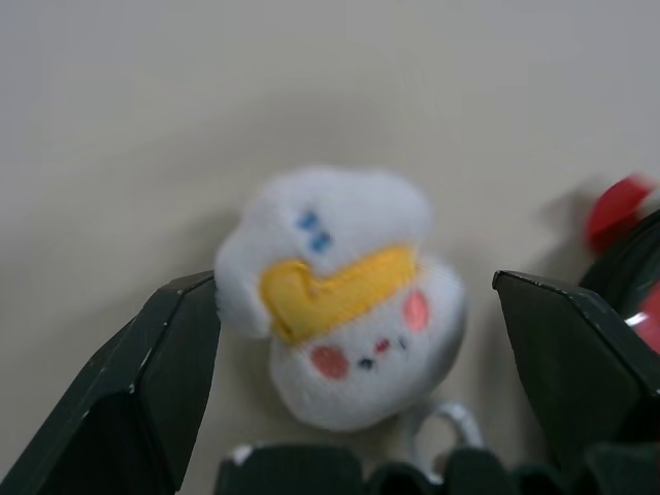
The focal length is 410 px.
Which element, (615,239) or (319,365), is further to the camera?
(615,239)

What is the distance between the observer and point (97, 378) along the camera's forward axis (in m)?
0.060

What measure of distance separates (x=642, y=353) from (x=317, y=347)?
59 mm

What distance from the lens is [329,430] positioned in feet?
0.345

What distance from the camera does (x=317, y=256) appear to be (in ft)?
0.306

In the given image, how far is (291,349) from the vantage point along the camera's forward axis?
0.091 metres

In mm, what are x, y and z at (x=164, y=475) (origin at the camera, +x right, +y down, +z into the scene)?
(-27, 37, 65)

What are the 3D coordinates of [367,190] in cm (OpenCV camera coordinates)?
(1.0, -1.5, 10.4)

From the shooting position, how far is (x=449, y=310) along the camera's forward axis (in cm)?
9.7

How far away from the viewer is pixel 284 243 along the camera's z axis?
0.291 ft

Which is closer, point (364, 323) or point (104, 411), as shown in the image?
point (104, 411)

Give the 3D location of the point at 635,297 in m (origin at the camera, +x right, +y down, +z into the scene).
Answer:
(0.081, 0.013, 0.106)

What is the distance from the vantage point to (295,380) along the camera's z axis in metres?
0.091

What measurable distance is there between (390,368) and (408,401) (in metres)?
0.014

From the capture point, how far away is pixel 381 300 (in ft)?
0.313

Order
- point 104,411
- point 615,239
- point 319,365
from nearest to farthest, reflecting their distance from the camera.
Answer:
point 104,411
point 319,365
point 615,239

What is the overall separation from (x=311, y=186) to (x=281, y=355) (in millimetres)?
40

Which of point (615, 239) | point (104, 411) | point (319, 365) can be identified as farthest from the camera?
point (615, 239)

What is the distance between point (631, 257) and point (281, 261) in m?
0.098

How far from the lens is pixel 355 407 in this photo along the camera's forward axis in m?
0.089

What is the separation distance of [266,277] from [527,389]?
61 millimetres

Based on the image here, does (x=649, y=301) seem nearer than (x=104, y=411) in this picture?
No
